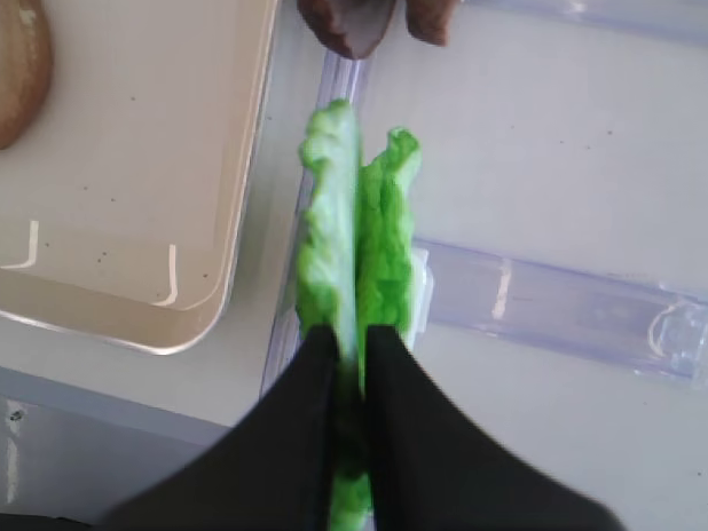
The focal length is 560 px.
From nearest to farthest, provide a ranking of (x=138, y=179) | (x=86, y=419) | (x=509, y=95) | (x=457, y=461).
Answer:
(x=457, y=461)
(x=509, y=95)
(x=138, y=179)
(x=86, y=419)

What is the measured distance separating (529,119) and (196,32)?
0.137 metres

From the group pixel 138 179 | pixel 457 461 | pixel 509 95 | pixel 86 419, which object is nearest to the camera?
pixel 457 461

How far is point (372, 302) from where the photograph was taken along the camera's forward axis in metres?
0.134

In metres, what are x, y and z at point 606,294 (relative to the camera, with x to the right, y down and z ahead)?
(0.101, 0.012, 0.227)

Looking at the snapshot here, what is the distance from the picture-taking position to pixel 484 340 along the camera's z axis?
236mm

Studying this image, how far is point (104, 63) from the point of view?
0.751 ft

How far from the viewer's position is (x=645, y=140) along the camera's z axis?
21.4 centimetres

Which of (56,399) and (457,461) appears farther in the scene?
(56,399)

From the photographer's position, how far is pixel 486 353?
23.7 cm

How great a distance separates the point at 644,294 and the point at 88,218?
0.233m

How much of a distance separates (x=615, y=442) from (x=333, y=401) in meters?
0.183

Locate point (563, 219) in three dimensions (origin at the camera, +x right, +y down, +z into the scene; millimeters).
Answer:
(83, -18, 223)

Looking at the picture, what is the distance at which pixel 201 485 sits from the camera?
0.208 ft

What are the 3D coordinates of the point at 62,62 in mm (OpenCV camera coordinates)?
(-120, -84, 230)

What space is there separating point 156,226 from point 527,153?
0.156 metres

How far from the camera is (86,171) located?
0.238 meters

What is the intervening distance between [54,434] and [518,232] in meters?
0.484

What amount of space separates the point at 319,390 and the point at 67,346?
0.683ft

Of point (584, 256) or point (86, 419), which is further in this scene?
point (86, 419)

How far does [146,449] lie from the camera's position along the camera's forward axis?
519 mm

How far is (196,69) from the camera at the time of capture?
0.226 m
